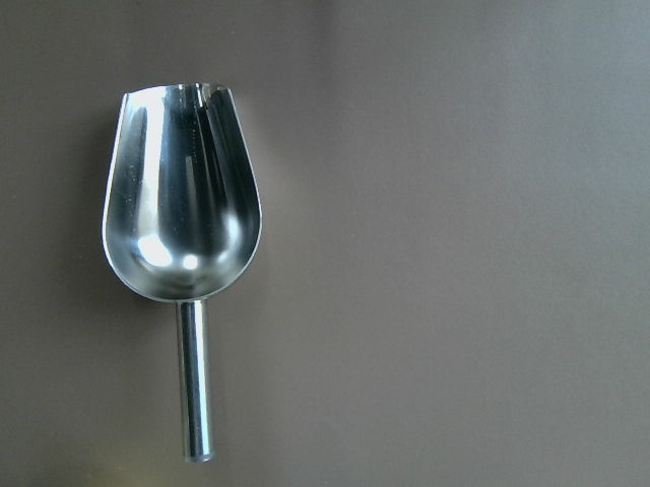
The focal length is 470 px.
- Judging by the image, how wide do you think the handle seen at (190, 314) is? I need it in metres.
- 0.018 m, roughly.
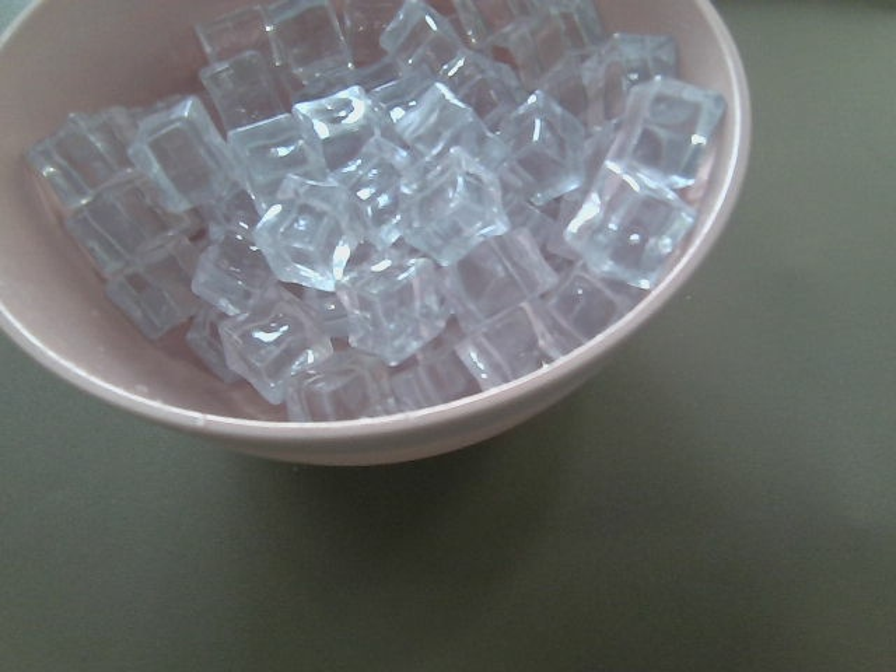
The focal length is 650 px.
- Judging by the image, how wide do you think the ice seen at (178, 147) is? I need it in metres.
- 0.026 m, roughly.
